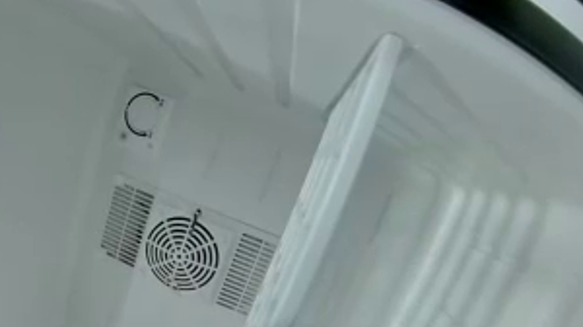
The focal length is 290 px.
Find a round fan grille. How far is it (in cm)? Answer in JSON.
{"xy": [183, 255], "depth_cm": 30.7}
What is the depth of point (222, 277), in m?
0.307
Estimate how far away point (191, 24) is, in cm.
13.5
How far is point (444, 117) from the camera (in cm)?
13.1
